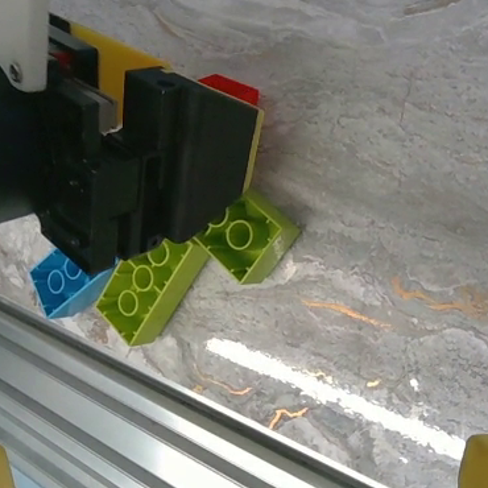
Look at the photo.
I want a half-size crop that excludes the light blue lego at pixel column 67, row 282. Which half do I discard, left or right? left
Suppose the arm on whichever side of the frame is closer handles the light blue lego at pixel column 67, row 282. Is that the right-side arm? no
